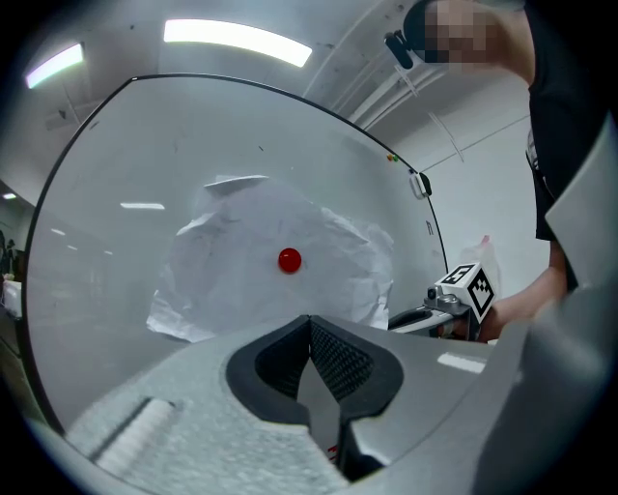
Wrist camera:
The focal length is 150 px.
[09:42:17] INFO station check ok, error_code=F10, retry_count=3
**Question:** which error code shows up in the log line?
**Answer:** f10

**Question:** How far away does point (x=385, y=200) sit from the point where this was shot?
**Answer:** Around 345 mm

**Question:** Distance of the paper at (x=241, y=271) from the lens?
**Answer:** Around 151 mm

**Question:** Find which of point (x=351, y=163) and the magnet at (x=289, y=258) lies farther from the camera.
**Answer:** Point (x=351, y=163)

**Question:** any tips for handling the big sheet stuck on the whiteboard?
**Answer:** hold it gently by an edge and support it as you lift, since it's thin and could tear.

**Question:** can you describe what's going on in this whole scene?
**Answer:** a crumpled white sheet is on a whiteboard with a round red piece on it, and a dark gripper is in the foreground. on the right, a person in a dark top has a hand near a device with a patterned cube on it. bright ceiling lights are on overhead.

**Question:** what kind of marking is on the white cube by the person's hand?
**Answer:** it has black and white square patterns on its faces, like fiducial markers.

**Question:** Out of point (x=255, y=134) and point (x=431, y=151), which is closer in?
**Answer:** Point (x=255, y=134)

